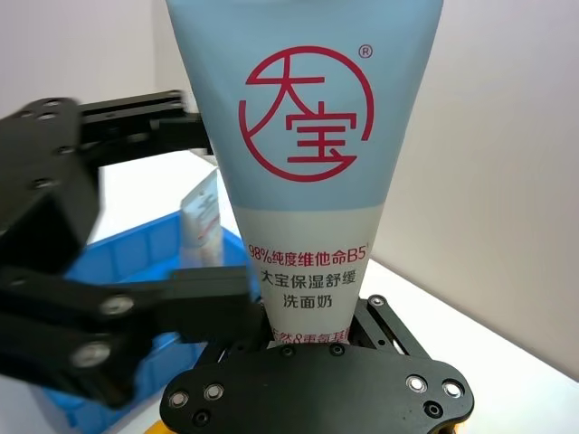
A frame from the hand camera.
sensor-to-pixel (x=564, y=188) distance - 36 centimetres
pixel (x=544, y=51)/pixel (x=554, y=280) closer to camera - pixel (x=544, y=51)
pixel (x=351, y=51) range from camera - 8 centimetres
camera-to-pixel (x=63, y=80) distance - 65 centimetres
